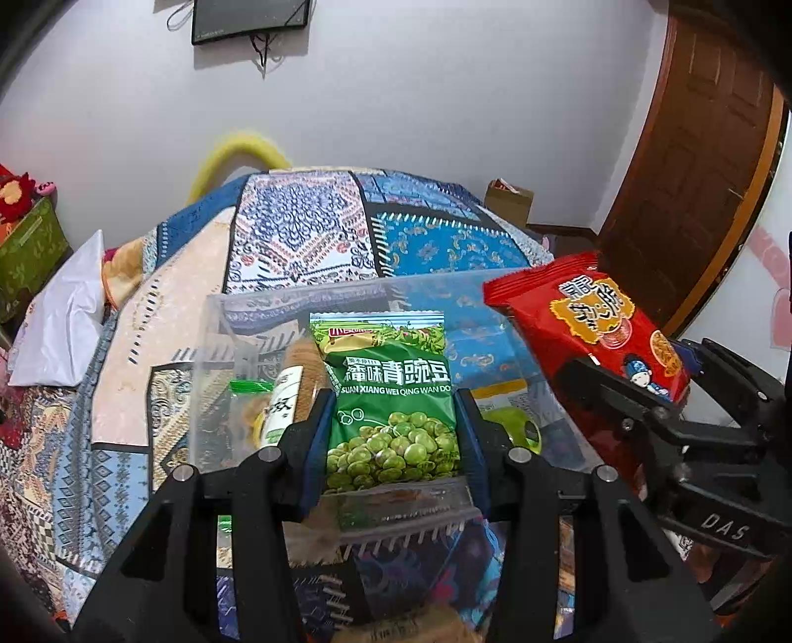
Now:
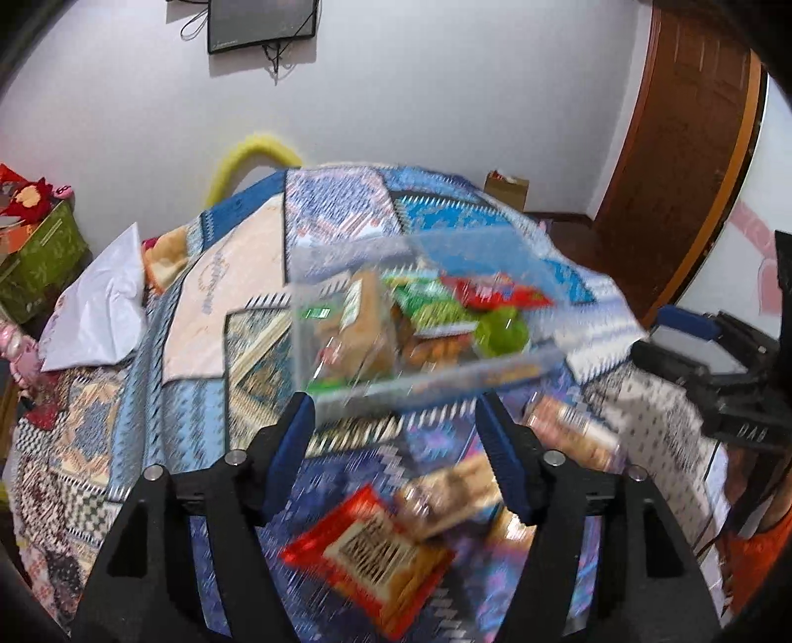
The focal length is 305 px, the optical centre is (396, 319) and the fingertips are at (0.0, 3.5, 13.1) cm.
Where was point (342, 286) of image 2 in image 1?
[287, 342]
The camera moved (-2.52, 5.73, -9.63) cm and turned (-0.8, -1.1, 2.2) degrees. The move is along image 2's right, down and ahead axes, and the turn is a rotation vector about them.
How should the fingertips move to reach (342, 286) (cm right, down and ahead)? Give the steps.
Match in image 1: (287, 342)
Lens distortion: small
Corrected for the turn = (287, 342) rotated by (0.8, 1.1, -2.2) degrees = (295, 342)
Parallax in y = 342 - 286 = 56 px
Pixels from centre = 342 - 319 = 23 px
Depth = (focal length * move down - pixels from centre * move ahead) / parallax = (305 * 5.73 - 23 * (-9.63)) / 56 = (1747.65 - (-221.49)) / 56 = 1969.14 / 56 = 35.2 cm
Right of the camera ~ -6.4 cm
Down from the camera ~ -3.9 cm
Offset = (right, down, depth) - fingertips = (-6.4, -3.9, 35.2) - (0.0, 3.5, 13.1) = (-6.4, -7.4, 22.1) cm
Would the fingertips close on that exact spot? no
